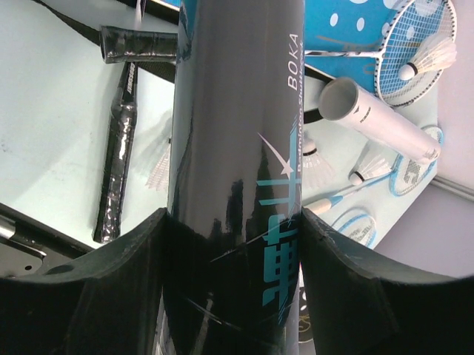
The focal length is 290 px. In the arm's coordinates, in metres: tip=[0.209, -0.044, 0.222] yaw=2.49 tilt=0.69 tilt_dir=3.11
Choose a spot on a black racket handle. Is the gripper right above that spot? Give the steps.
Black racket handle: at (122, 44)
Where the gripper would land: (235, 214)
Offset right in the image ≈ 0.001 m
Offset up in the image ≈ 0.073 m
Image right, in the arm's axes = (cos(yaw), sin(yaw)) = (cos(2.49), sin(2.49)) = (-0.795, 0.606)
Image up, in the arm's axes = (-sin(yaw), cos(yaw)) = (-0.606, -0.795)
Move = offset right · image right + offset up · image up = 0.001 · (-0.795, 0.606) + 0.073 · (-0.606, -0.795) = (-0.045, -0.057) m
Goal = tip + move = (0.209, -0.044) + (-0.045, -0.057) = (0.164, -0.101) m
Length of the move = √((-0.045)² + (-0.057)²) = 0.073 m
Lined up (within 0.02 m)? 0.073 ≥ 0.02, so no
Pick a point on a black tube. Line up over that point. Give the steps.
Black tube: at (231, 295)
Where the gripper would land: (235, 214)
Offset right in the image ≈ -0.027 m
Offset up in the image ≈ -0.006 m
Image right, in the arm's axes = (cos(yaw), sin(yaw)) = (cos(2.49), sin(2.49)) = (-0.795, 0.606)
Image up, in the arm's axes = (-sin(yaw), cos(yaw)) = (-0.606, -0.795)
Move = offset right · image right + offset up · image up = -0.027 · (-0.795, 0.606) + (-0.006) · (-0.606, -0.795) = (0.025, -0.012) m
Goal = tip + move = (0.209, -0.044) + (0.025, -0.012) = (0.234, -0.056) m
Length of the move = √(0.025² + (-0.012)²) = 0.028 m
Lined up already (within 0.02 m)? 0.028 ≥ 0.02, so no
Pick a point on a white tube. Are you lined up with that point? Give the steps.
White tube: at (346, 103)
Where the gripper would land: (235, 214)
Offset right in the image ≈ 0.297 m
Offset up in the image ≈ -0.018 m (measured parallel to the ground, though from here the point appears above the landing spot)
Image right, in the arm's axes = (cos(yaw), sin(yaw)) = (cos(2.49), sin(2.49)) = (-0.795, 0.606)
Image up, in the arm's axes = (-sin(yaw), cos(yaw)) = (-0.606, -0.795)
Move = offset right · image right + offset up · image up = 0.297 · (-0.795, 0.606) + (-0.018) · (-0.606, -0.795) = (-0.225, 0.194) m
Goal = tip + move = (0.209, -0.044) + (-0.225, 0.194) = (-0.016, 0.150) m
Length of the move = √((-0.225)² + 0.194²) = 0.297 m
Lined up (within 0.02 m)? 0.297 ≥ 0.02, so no
